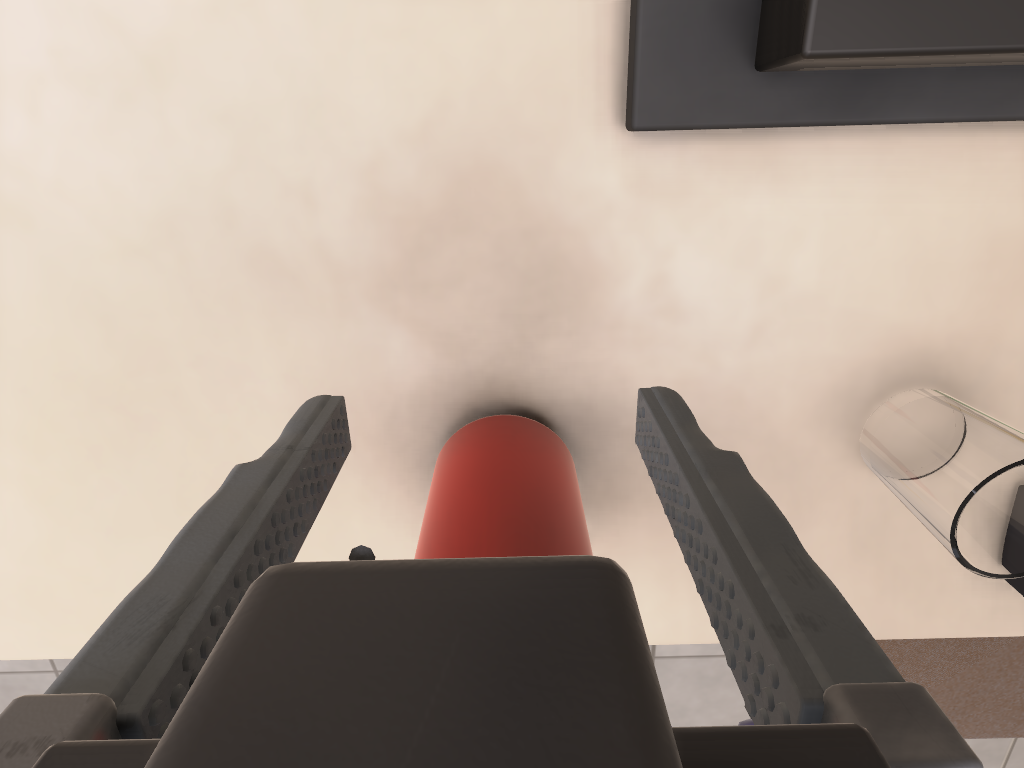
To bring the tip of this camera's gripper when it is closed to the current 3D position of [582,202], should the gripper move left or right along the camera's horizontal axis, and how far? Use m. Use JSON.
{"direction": "right", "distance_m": 0.031}

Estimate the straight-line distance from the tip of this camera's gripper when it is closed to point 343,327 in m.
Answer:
0.093

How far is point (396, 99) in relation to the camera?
0.660ft

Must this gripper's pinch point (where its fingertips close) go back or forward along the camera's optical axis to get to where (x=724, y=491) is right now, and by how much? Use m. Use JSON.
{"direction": "back", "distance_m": 0.054}

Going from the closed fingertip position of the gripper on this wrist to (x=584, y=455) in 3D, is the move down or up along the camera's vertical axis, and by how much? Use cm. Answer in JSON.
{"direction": "down", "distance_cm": 2.1}

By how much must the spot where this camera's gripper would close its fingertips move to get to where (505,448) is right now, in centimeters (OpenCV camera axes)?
(0.3, 1.3, 3.9)

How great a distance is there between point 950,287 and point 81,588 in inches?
15.60

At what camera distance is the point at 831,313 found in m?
0.231

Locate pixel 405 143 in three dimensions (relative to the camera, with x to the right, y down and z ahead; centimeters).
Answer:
(-3.7, -8.3, 20.6)

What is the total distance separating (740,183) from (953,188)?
3.02 inches

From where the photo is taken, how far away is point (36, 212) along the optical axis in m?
0.215

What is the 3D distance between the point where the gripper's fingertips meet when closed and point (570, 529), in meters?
0.042

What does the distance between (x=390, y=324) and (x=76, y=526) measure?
17.5 cm

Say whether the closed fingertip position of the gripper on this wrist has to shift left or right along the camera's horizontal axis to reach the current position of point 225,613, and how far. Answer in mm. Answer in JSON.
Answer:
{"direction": "left", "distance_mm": 40}

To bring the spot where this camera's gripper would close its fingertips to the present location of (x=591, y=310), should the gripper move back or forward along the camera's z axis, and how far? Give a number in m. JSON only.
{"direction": "forward", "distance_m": 0.061}

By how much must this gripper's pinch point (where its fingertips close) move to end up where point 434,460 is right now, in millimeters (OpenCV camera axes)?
(-28, 23, 86)

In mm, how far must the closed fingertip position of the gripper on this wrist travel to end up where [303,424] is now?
51

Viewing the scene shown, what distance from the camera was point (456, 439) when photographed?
8.97 inches

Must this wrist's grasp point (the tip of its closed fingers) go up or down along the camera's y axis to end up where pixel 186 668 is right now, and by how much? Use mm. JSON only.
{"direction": "down", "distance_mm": 30}

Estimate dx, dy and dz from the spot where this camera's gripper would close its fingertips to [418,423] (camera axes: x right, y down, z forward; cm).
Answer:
(-3.3, 0.7, 7.9)
